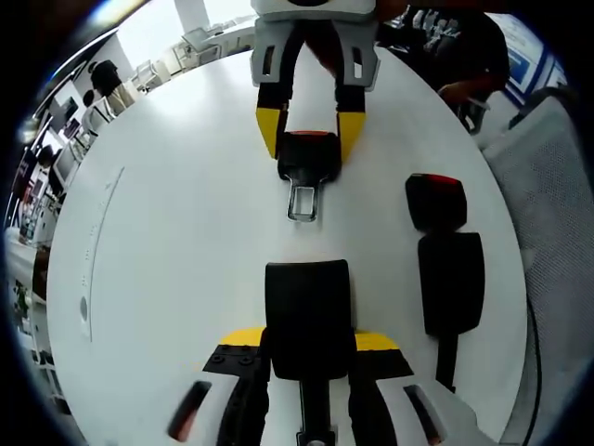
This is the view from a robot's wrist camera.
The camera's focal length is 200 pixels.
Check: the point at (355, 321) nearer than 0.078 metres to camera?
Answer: Nope.
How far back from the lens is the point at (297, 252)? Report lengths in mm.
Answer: 142 millimetres.
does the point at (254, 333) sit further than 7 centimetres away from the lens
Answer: Yep.
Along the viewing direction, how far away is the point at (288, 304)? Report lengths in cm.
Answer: 10.2 centimetres.
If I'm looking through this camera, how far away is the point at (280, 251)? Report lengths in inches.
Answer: 5.6 inches.
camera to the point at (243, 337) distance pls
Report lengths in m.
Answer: 0.087 metres.
